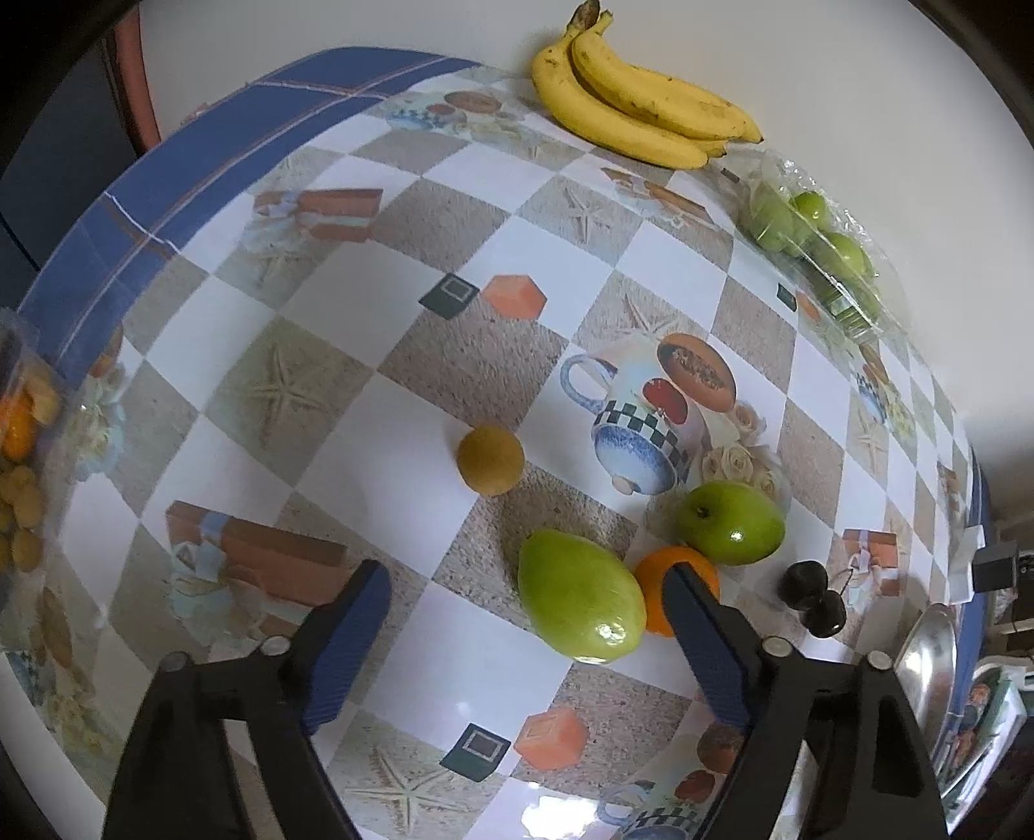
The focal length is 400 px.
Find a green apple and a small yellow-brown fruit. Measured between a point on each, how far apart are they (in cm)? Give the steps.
Green apple: at (580, 596), depth ≈ 12.0 cm
Small yellow-brown fruit: at (490, 456), depth ≈ 14.0 cm
Offset in the image plane ≈ 5.3 cm
Depth offset = 14.0 - 12.0 = 2.0 cm
Distance = sqrt(offset in the image plane^2 + depth offset^2) = sqrt(5.3^2 + 2.0^2) = 5.7 cm
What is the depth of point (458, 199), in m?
0.196
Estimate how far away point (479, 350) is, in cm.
17.3
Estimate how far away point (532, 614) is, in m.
0.126
